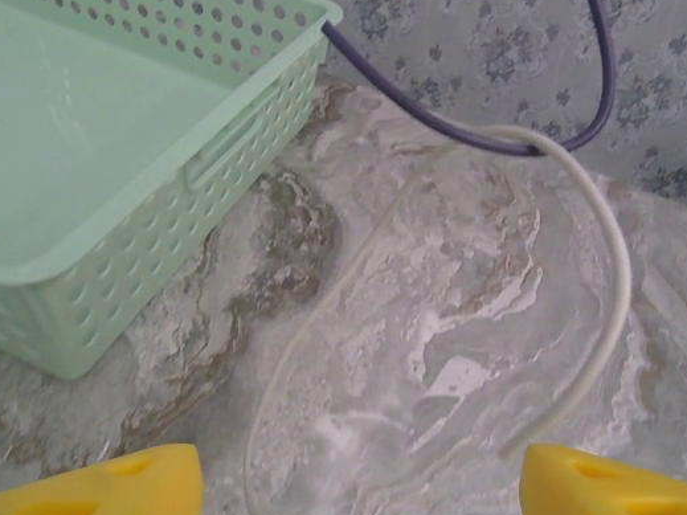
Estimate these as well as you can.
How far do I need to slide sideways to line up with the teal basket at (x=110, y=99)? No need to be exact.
Just about 17 centimeters left.
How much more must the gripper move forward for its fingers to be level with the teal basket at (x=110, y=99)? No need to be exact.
29 centimeters ahead.
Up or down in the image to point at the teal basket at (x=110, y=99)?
Up, in the image.
